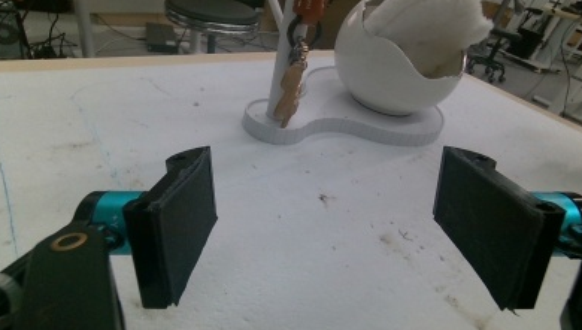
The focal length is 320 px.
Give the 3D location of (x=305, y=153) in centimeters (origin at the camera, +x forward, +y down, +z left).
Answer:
(27.7, -1.0, -1.2)

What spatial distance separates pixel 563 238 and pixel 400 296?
120 mm

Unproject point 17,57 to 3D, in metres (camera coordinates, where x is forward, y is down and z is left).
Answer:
(1.265, -0.420, 1.069)

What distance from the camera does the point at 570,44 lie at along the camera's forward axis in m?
3.676

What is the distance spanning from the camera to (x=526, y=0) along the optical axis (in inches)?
154.23

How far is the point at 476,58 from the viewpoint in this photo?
11.866 ft

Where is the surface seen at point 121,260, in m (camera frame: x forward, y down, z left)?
(0.160, 0.047, 0.083)

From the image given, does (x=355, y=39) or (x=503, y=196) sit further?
(x=355, y=39)

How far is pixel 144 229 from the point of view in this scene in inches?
2.72

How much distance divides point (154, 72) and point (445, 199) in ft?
1.071

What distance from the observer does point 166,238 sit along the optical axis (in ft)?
0.236

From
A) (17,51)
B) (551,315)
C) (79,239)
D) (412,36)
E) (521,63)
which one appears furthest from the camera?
(521,63)

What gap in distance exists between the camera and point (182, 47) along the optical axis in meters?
2.016

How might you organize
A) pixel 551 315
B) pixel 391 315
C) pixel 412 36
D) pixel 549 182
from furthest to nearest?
pixel 549 182, pixel 412 36, pixel 551 315, pixel 391 315

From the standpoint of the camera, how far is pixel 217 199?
20.9cm

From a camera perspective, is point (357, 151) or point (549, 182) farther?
point (549, 182)

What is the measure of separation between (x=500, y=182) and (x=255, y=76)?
0.345 m

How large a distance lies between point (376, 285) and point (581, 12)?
4.217 metres

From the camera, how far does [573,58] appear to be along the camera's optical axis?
3572 millimetres

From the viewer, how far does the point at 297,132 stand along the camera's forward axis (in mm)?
283

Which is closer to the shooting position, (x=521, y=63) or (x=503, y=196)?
(x=503, y=196)

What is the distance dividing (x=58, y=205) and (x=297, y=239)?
13.5 cm

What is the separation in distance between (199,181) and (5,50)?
1625 millimetres
